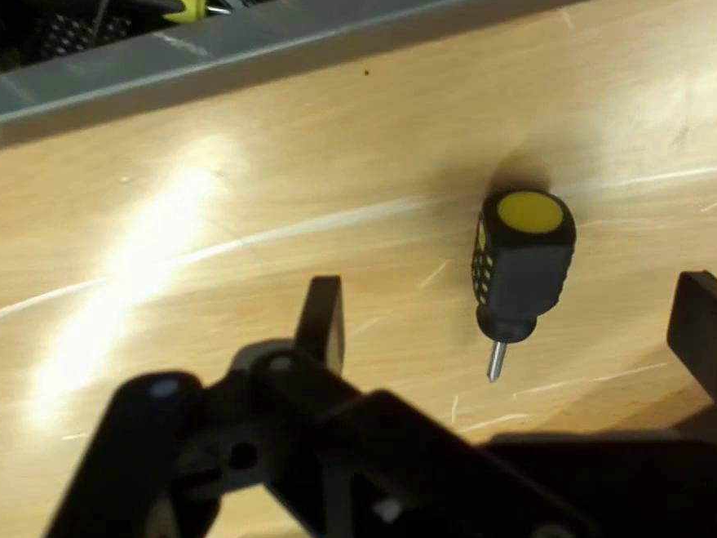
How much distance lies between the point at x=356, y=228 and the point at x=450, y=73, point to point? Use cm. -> It's about 7.1 cm.
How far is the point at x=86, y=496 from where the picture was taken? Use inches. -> It's roughly 3.3 in from the lens.
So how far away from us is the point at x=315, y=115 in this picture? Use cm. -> Depth: 20.5 cm.
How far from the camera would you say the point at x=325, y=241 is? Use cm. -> The camera is 24.0 cm from the point at x=325, y=241.
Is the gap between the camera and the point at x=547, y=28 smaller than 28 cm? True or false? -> true
